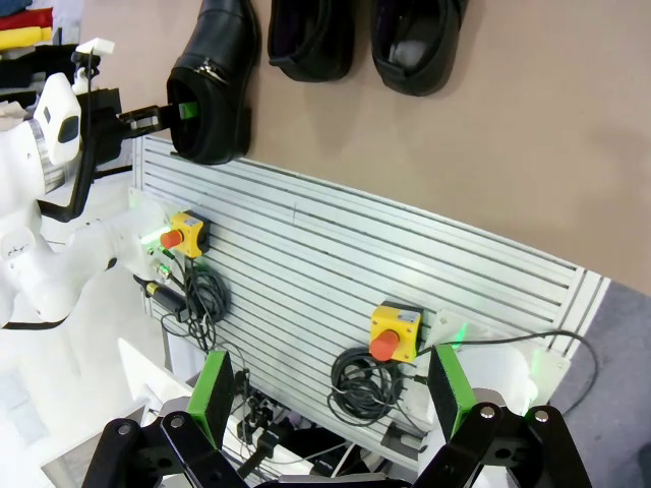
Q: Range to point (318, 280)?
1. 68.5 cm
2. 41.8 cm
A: 1.
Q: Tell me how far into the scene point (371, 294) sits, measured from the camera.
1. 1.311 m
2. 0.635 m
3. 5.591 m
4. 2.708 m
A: 2.
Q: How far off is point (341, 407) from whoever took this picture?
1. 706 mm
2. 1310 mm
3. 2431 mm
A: 1.
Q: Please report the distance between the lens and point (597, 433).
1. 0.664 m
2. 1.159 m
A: 2.
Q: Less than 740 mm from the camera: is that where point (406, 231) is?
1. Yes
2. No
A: 1.
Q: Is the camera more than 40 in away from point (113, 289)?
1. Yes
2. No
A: 1.
